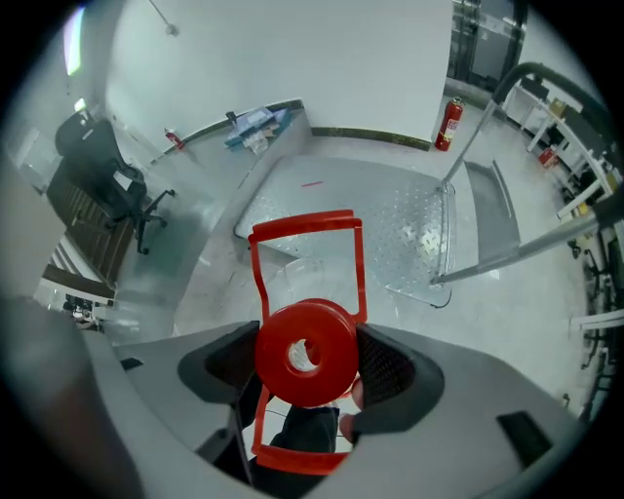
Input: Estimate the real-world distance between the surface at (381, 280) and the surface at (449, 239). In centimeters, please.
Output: approximately 33.8 cm
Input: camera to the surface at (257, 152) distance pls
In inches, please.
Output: approximately 32.2 in
